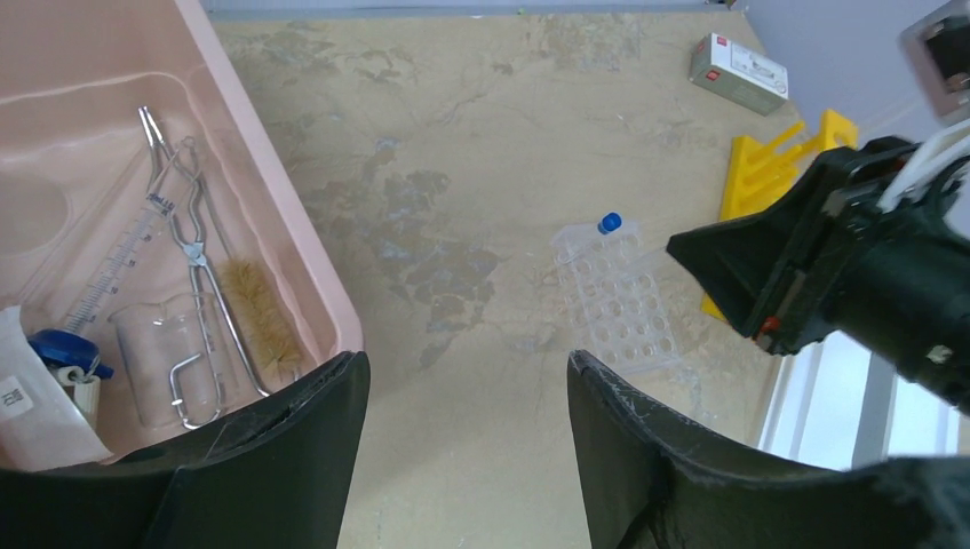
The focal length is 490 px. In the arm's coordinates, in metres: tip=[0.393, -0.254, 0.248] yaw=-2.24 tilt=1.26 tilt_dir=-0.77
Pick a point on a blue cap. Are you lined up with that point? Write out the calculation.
Blue cap: pixel (611, 222)
Where the gripper would land if lowered vertically: (382, 436)
Gap right in the image ≈ 0.147 m
Gap up in the image ≈ 0.151 m
Image right, in the arm's axes = (cos(yaw), sin(yaw)) = (cos(-2.24), sin(-2.24)) = (-0.620, -0.784)
Image up, in the arm's axes = (-sin(yaw), cos(yaw)) = (0.784, -0.620)
Move = gap right × image right + gap up × image up = 0.147 × (-0.620, -0.784) + 0.151 × (0.784, -0.620) = (0.027, -0.209) m
New position = tip + move = (0.393, -0.254) + (0.027, -0.209) = (0.420, -0.463) m
Distance to move = √(0.027² + (-0.209)²) = 0.211 m
Lined up (within 0.02 m)? 0.211 ≥ 0.02, so no
